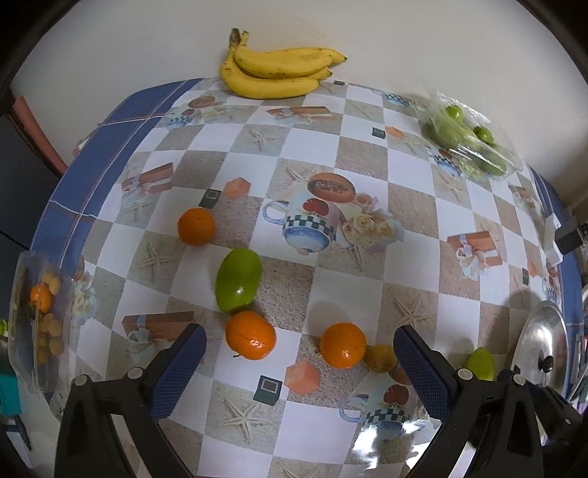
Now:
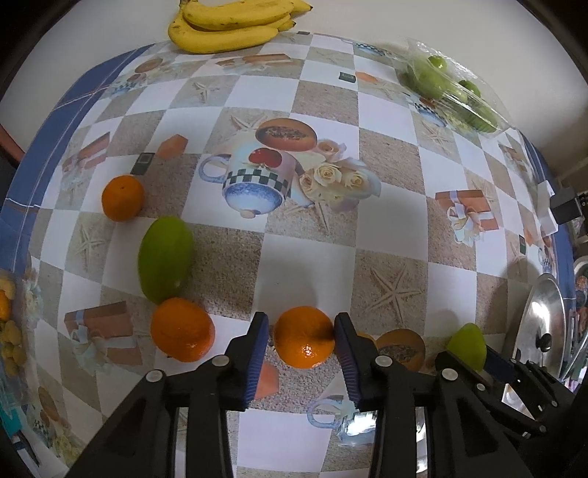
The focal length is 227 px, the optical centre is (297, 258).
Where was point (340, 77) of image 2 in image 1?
[373, 133]
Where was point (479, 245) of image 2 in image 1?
[483, 279]
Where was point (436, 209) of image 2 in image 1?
[447, 250]
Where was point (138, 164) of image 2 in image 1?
[206, 199]
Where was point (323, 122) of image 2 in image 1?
[360, 177]
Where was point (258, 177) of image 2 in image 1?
[311, 223]
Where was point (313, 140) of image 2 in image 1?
[352, 193]
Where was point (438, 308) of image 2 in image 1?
[445, 329]
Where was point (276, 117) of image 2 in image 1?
[323, 171]
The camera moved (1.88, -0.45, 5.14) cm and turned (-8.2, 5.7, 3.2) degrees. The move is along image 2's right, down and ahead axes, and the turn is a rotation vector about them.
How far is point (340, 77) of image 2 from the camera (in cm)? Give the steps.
Match in image 1: (373, 133)
Lens distortion: too large to triangulate
Depth ≈ 20.4 cm
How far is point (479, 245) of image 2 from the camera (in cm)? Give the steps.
Match in image 1: (483, 279)
Lens distortion: too large to triangulate
Depth ≈ 17.6 cm
